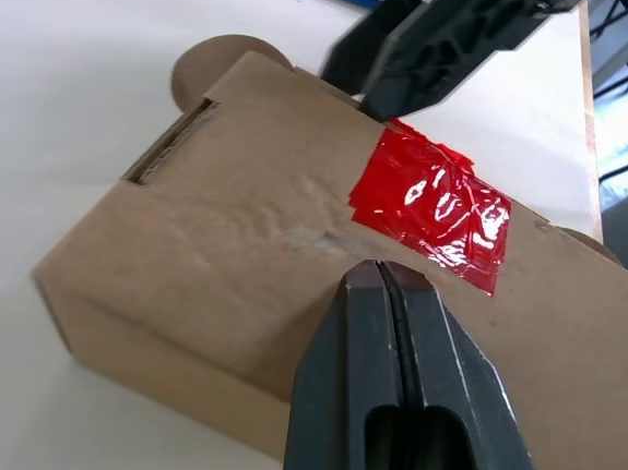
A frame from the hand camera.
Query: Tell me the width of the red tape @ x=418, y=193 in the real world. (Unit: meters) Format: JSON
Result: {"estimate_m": 0.047}
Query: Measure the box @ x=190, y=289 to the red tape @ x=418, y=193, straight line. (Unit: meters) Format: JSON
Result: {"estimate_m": 0.068}
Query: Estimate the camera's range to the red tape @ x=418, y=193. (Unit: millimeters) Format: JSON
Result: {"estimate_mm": 125}
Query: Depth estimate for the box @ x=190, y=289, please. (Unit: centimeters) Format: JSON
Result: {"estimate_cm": 8.8}
